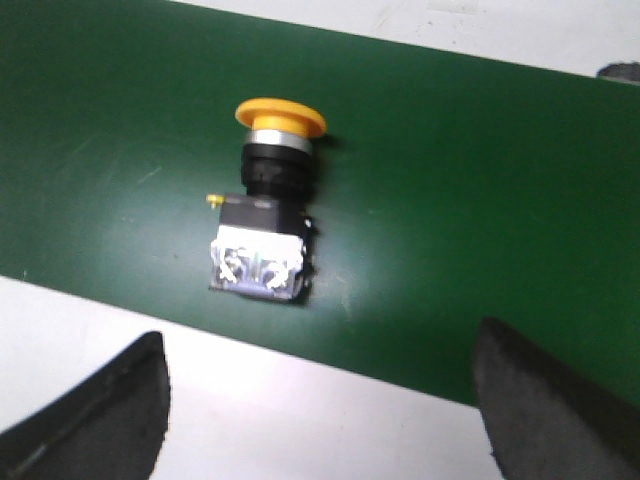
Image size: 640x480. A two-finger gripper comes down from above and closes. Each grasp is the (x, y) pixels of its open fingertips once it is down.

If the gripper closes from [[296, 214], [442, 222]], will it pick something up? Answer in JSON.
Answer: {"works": false, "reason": "finger_hits_object"}

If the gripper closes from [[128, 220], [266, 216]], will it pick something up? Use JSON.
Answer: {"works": false, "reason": "finger_hits_object"}

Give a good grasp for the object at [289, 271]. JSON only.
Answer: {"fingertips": [[205, 199], [334, 215]]}

